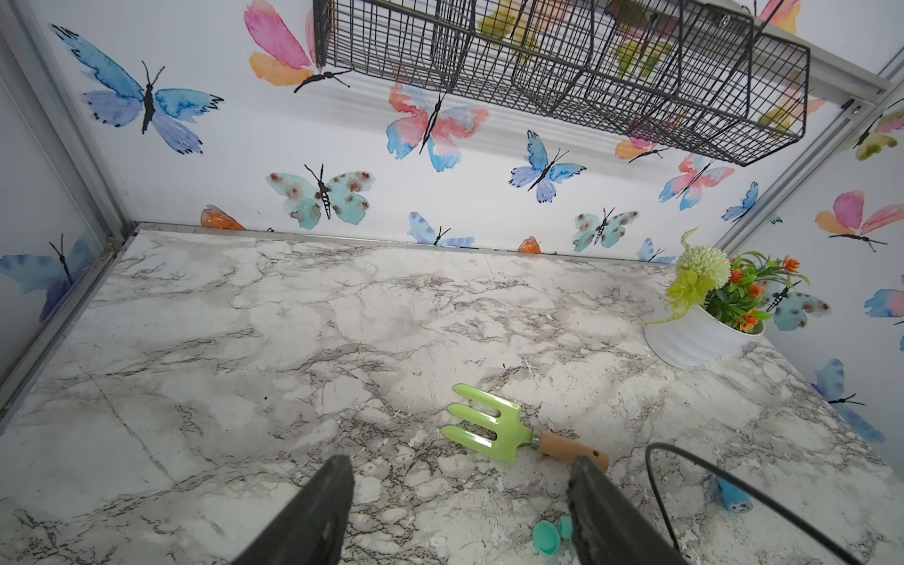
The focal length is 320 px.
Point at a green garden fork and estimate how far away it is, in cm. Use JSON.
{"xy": [513, 434], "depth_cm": 37.2}
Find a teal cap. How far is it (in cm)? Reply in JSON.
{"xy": [547, 544], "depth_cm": 30.7}
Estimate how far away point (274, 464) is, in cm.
29.8
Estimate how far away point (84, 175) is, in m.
0.39
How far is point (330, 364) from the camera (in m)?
0.38
